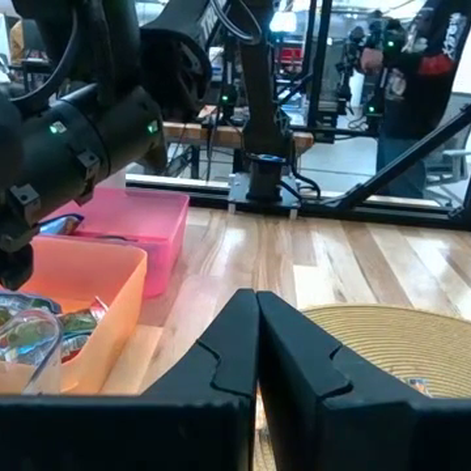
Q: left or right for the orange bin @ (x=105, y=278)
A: I'm going with left.
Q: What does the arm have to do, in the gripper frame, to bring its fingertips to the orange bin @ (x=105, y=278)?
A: The gripper should go 13.2 cm left, 13.0 cm down and 29.8 cm forward.
